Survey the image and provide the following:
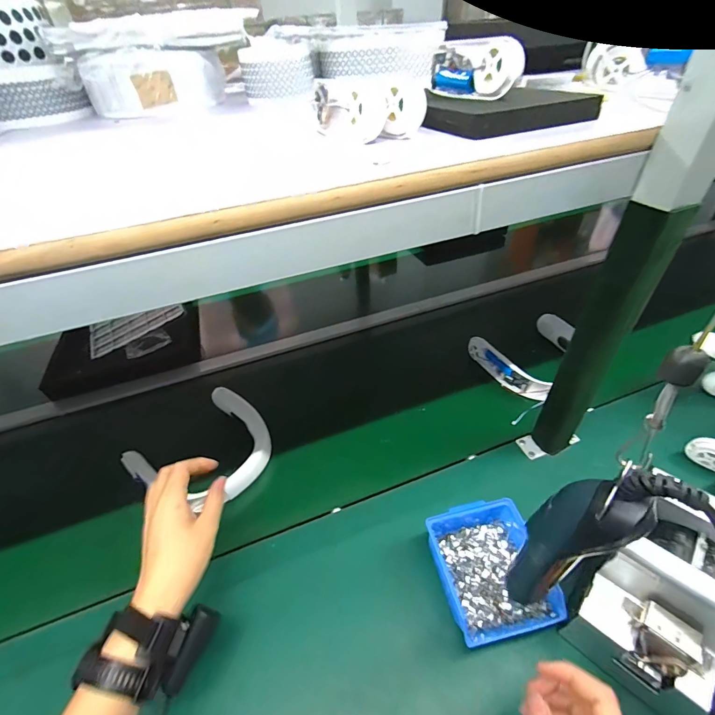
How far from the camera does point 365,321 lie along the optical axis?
0.98 m

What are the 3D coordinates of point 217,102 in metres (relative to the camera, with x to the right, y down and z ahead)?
(-0.277, -0.504, 0.717)

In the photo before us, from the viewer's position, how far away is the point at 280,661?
0.42m

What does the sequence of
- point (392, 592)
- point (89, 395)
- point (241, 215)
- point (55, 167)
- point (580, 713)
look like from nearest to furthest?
1. point (241, 215)
2. point (580, 713)
3. point (392, 592)
4. point (55, 167)
5. point (89, 395)

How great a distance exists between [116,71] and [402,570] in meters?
0.92

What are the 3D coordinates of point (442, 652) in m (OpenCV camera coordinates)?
(0.098, 0.340, 0.420)

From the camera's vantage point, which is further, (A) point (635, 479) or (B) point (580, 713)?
(B) point (580, 713)

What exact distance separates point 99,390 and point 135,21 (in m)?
0.70

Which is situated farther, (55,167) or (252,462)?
(55,167)

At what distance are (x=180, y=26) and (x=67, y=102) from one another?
25.0 centimetres

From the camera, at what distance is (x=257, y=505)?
61.8cm

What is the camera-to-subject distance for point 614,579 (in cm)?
41.8

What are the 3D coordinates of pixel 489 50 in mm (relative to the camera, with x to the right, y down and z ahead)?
(139, -322, 381)

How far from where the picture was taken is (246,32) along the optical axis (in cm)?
65.8

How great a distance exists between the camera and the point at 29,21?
0.62 meters

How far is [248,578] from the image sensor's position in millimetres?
480

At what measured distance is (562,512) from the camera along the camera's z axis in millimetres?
235

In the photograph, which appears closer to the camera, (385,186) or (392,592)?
(385,186)

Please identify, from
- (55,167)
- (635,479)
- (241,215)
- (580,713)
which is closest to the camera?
(635,479)

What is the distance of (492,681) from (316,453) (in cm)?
37.6

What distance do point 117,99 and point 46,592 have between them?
84.2 centimetres

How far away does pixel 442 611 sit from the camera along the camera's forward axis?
446mm

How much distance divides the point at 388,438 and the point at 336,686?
0.35 m
